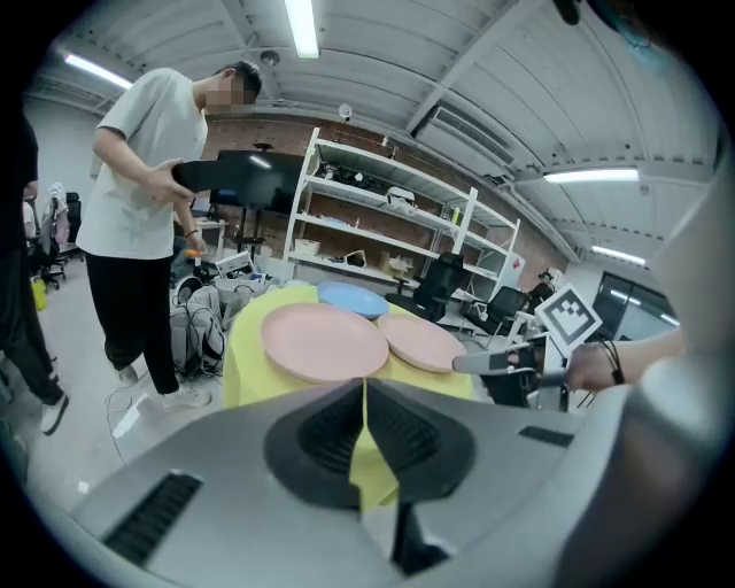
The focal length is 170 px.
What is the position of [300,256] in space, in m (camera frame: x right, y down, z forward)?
(-0.704, -0.409, 1.811)

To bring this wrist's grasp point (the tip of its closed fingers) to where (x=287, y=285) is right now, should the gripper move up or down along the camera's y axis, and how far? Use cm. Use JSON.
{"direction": "up", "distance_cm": 13.9}

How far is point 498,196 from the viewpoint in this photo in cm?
243.9

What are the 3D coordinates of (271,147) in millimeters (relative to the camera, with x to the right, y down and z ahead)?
(-1113, -1757, 1558)

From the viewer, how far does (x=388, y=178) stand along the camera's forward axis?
2.090 meters

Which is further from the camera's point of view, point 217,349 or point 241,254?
point 241,254

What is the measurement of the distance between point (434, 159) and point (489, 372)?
305.0 cm

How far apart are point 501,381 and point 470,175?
316.7 cm

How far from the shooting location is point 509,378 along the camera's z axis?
172mm

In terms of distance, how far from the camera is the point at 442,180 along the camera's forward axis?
7.391 ft

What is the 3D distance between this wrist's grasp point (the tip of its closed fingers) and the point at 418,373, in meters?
0.261

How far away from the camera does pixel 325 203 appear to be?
2.208 meters

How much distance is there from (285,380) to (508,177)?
353.2 centimetres

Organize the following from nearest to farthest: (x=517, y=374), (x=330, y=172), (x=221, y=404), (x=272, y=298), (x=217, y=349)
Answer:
(x=517, y=374) < (x=272, y=298) < (x=221, y=404) < (x=217, y=349) < (x=330, y=172)

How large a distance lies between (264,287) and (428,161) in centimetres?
276.6

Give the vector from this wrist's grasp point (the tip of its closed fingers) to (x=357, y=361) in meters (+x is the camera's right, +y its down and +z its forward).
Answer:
(-0.020, 0.067, 0.188)

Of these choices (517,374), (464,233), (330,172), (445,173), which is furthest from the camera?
(445,173)

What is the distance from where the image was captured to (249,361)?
0.233 meters

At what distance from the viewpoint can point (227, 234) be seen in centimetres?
207.3

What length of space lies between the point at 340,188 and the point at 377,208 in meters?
0.771

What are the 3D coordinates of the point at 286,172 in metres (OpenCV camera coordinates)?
(-0.888, -1.380, 1.639)

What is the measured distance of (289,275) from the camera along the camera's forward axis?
237.1 centimetres

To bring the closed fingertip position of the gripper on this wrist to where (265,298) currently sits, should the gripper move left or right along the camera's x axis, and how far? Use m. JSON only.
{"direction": "left", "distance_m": 0.276}

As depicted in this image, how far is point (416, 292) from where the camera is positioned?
2.000 meters

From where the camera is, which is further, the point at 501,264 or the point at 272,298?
the point at 501,264

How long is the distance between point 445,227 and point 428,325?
2.035 meters
